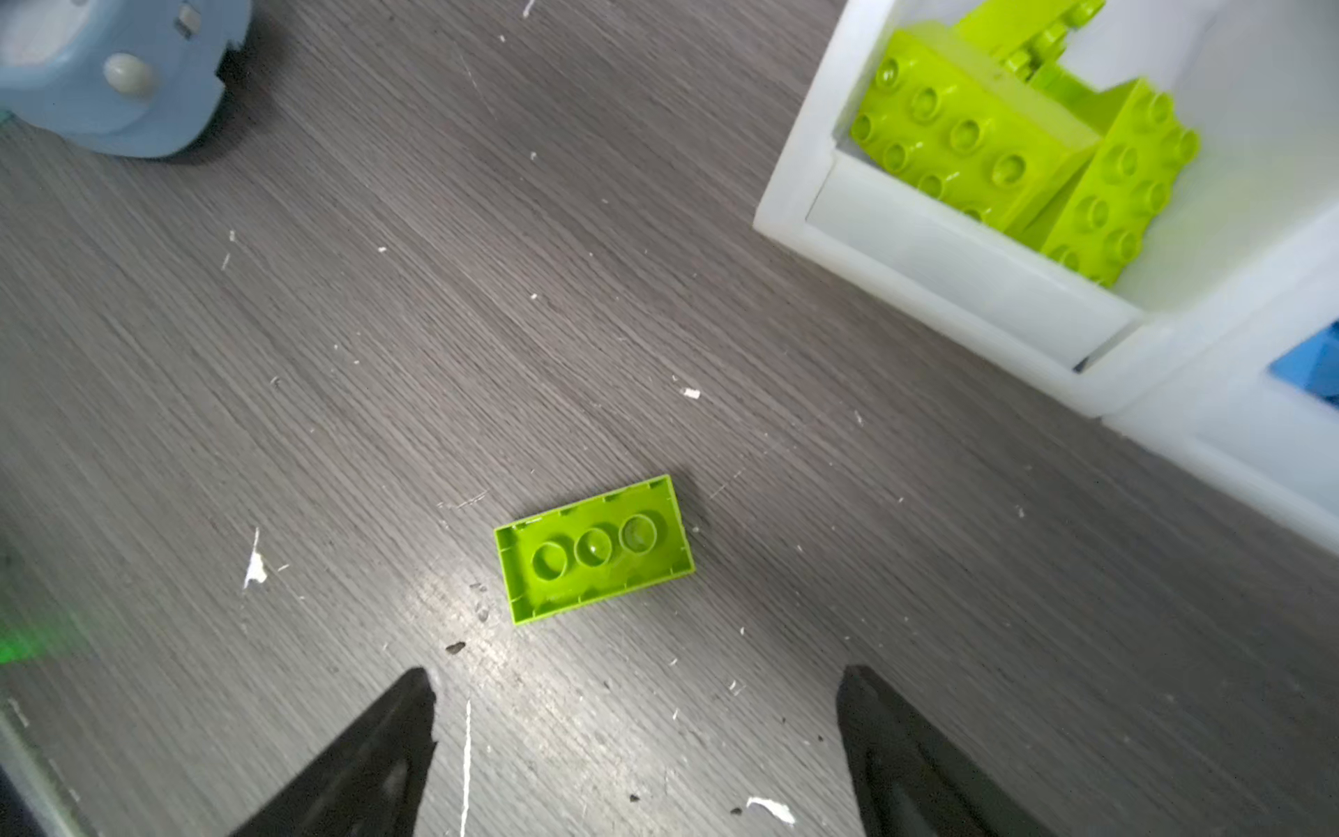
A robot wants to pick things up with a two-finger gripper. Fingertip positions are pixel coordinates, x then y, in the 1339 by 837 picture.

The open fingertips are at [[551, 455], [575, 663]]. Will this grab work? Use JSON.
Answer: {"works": true}

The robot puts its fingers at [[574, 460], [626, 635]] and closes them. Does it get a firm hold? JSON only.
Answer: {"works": true}

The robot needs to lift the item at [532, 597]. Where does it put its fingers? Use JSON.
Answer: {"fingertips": [[580, 468], [618, 628]]}

